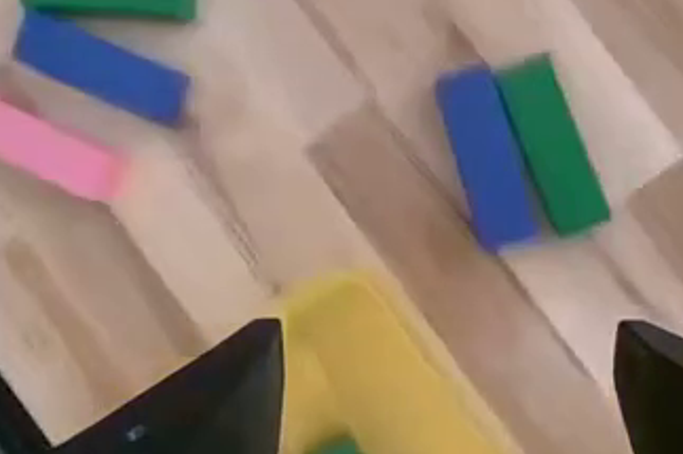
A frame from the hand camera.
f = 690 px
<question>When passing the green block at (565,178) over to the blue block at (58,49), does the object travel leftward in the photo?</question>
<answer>yes</answer>
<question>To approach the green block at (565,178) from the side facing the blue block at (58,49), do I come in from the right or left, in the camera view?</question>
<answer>left</answer>
